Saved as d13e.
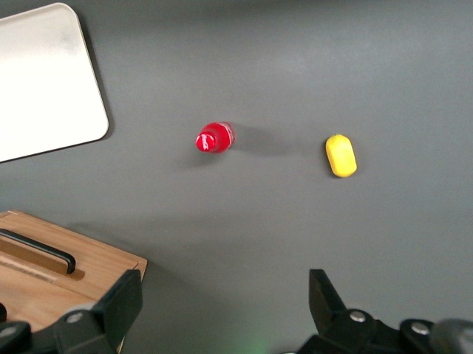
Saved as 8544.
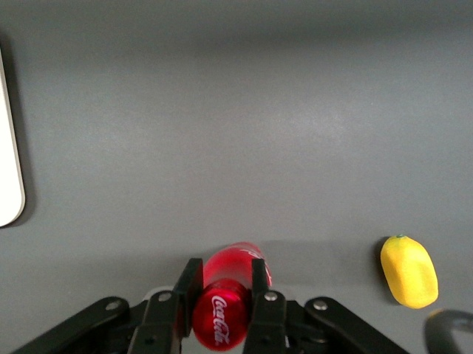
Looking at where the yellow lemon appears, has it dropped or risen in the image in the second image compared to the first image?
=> dropped
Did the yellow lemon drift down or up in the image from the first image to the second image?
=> down
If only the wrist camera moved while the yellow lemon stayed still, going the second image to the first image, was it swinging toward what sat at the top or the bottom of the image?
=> the bottom
